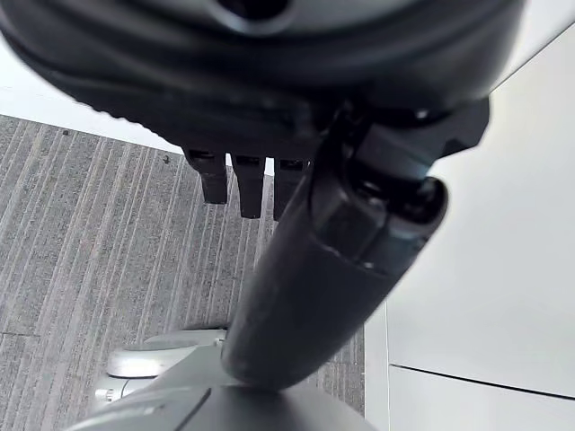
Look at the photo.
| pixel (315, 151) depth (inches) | 2.6 |
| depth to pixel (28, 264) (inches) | 21.6 |
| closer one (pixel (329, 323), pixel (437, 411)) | pixel (329, 323) |
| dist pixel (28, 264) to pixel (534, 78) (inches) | 35.7 |
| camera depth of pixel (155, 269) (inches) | 24.0 |
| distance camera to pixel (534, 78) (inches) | 13.8 |
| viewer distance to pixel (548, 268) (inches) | 11.9 |
